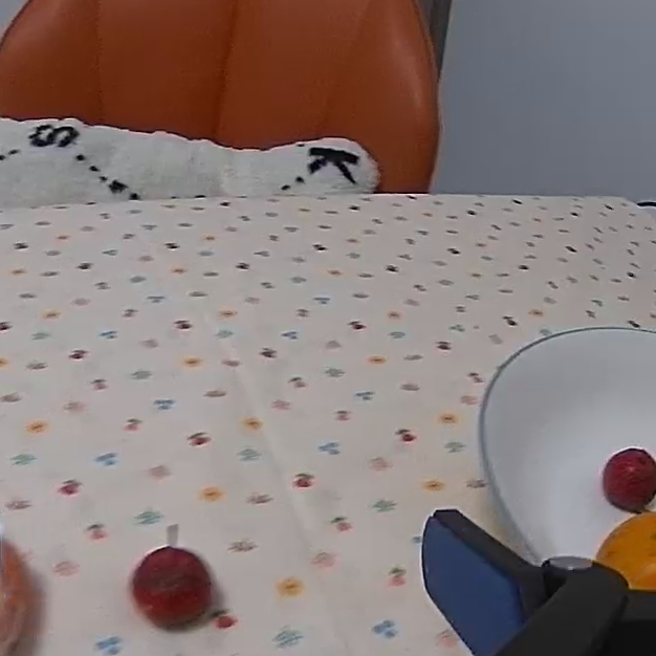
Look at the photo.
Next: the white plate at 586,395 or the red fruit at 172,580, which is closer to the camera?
red fruit
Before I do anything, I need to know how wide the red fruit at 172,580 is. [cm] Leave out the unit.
2.4
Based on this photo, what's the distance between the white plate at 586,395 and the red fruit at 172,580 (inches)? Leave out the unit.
7.9
